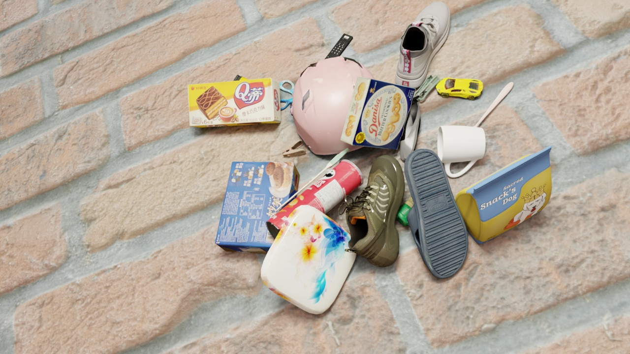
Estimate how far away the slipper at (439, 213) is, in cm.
91.3
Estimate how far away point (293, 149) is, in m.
1.095
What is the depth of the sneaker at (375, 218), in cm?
93.4
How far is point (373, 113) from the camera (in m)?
0.961
